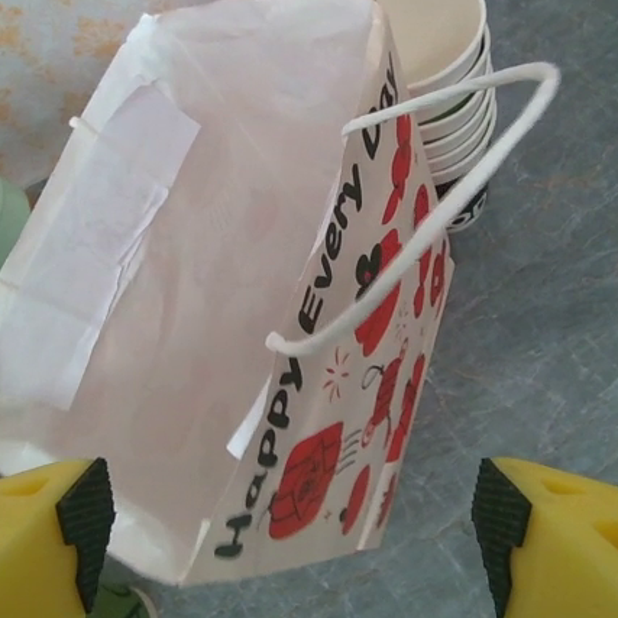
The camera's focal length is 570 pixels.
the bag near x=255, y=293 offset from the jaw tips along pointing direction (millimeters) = 272
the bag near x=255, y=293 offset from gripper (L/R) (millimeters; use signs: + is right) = -24
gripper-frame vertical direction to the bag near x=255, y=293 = down
